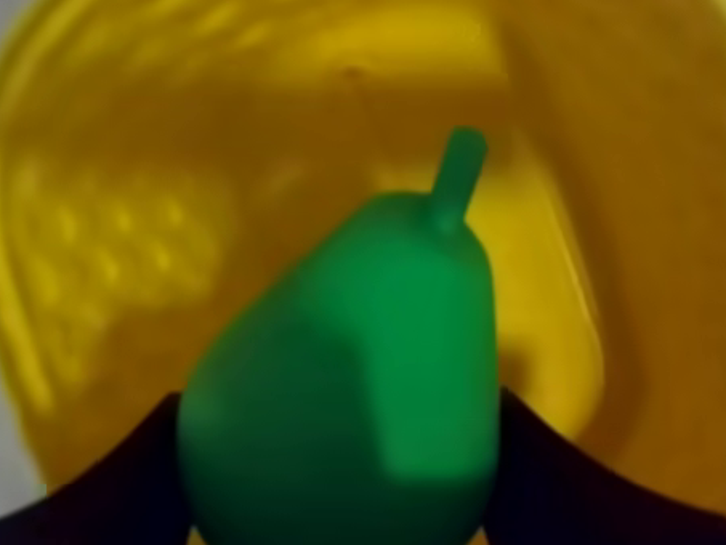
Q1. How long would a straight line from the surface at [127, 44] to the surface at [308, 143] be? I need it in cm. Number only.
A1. 7.8

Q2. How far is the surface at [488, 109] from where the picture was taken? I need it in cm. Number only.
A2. 21.8

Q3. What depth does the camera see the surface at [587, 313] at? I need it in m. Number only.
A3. 0.216

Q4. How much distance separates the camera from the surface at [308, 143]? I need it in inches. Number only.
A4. 9.0

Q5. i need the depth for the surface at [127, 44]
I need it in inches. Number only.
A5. 7.0

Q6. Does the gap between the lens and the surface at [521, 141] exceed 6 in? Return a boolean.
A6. true

